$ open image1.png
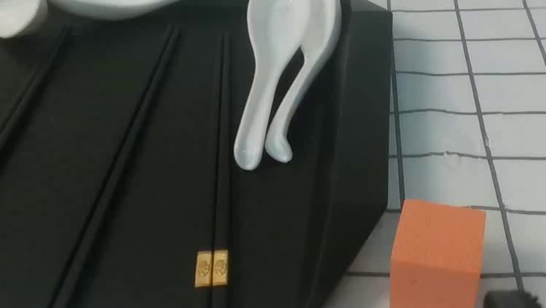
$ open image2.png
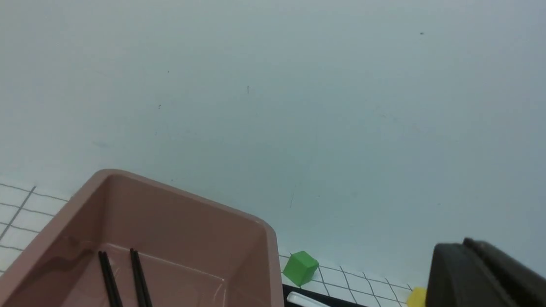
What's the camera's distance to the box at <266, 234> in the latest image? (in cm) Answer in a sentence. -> The box at <266, 234> in the latest image appears at a camera distance of 55.9 centimetres.
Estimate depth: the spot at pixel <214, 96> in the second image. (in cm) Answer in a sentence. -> The spot at pixel <214, 96> in the second image sits 60.5 centimetres from the camera.
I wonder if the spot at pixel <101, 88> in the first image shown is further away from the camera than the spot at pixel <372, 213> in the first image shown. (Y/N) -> Y
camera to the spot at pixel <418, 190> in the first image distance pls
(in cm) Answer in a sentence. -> From where the picture was taken, the spot at pixel <418, 190> in the first image is about 33.6 centimetres away.
